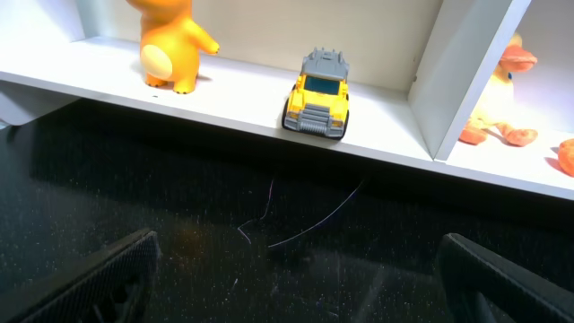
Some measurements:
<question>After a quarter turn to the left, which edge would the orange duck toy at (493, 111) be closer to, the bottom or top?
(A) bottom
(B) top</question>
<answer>B</answer>
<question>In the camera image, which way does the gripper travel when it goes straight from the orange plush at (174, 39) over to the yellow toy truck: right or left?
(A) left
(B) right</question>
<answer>B</answer>
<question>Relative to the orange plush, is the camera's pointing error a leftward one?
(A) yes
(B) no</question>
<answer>B</answer>
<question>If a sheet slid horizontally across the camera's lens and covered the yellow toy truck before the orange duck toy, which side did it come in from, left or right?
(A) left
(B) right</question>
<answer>A</answer>
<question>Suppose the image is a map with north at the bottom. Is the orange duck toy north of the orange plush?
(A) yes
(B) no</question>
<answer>A</answer>
